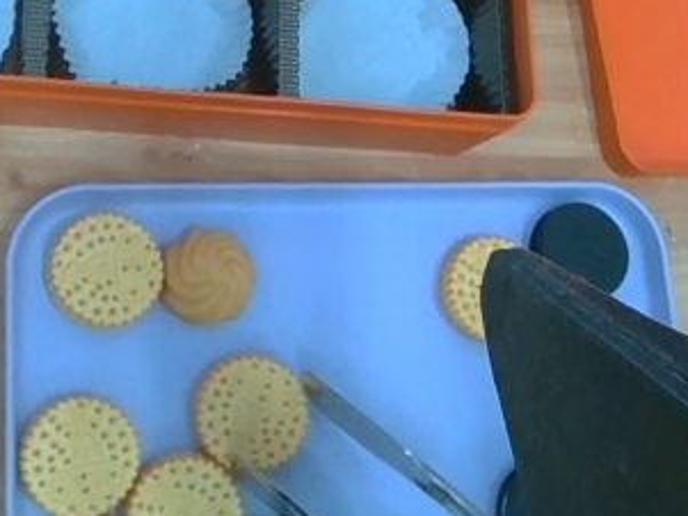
Is the golden cookie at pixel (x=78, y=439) less than 9 centimetres in width?
yes
Which way, right or left, should the golden cookie be shifted to be centred horizontally in the image?
right
